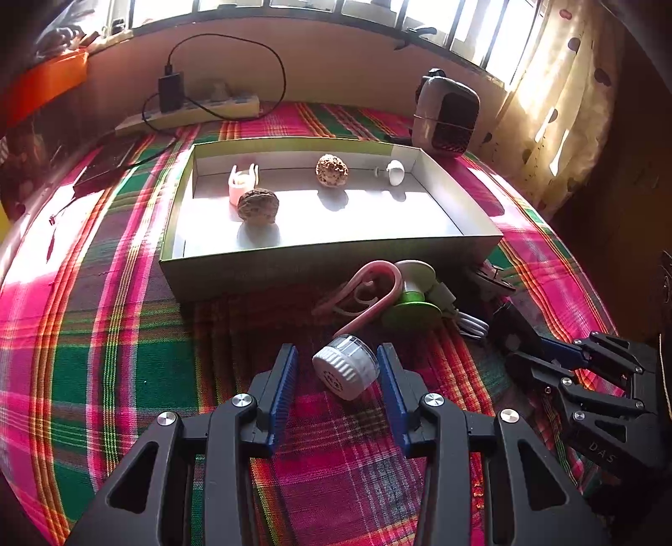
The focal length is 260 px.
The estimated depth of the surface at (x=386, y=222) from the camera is 8.3 inches.
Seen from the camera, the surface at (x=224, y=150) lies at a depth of 7.8 inches.
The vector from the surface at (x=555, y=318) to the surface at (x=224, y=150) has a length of 14.1 inches.
